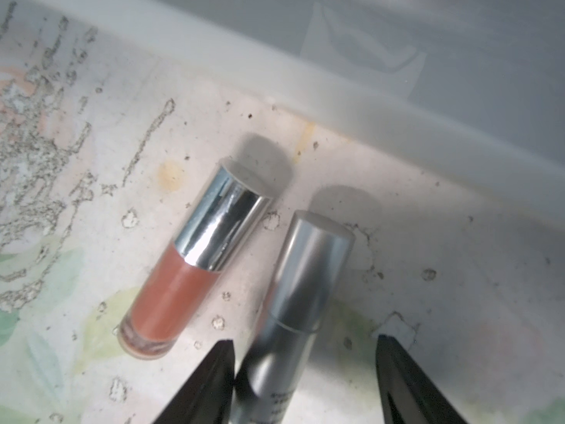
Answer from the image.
the silver lipstick near column 301, row 274 distance from lens:
0.085 m
offset from gripper axis to the silver lipstick near column 301, row 274:
Right by 0.000 m, up by 0.030 m
